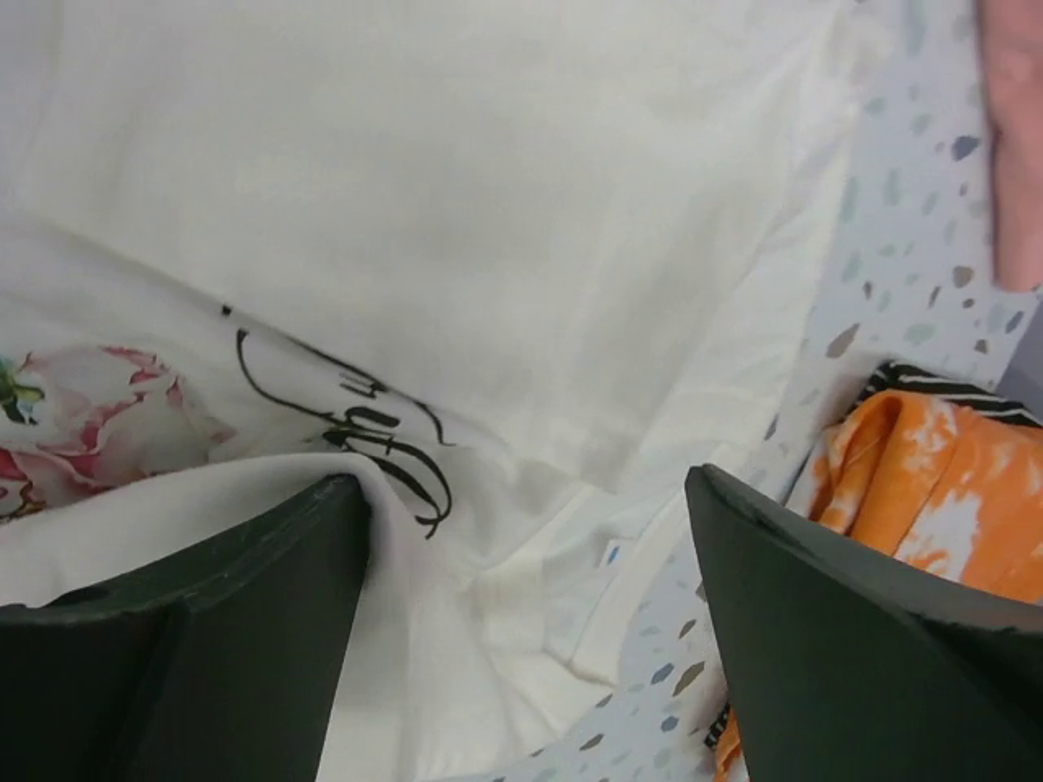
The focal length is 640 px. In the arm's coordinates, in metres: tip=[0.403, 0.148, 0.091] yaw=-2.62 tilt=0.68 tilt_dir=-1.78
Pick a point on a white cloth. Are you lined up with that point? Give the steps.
White cloth: at (506, 204)
Where the gripper would land if lowered vertically: (433, 391)
Error right in the image: about 0.029 m
Error up in the image: about 0.054 m
Image right, in the arm's axes = (cos(yaw), sin(yaw)) = (cos(-2.62), sin(-2.62)) = (-0.867, -0.498)
Image up, in the arm's axes = (-sin(yaw), cos(yaw)) = (0.498, -0.867)
Move = error right * image right + error up * image up = 0.029 * (-0.867, -0.498) + 0.054 * (0.498, -0.867) = (0.002, -0.061) m
Target = tip + move = (0.403, 0.148) + (0.002, -0.061) = (0.405, 0.087) m
Distance to move = sqrt(0.002^2 + (-0.061)^2) = 0.061 m
Lined up (within 0.02 m)? 0.061 >= 0.02, so no
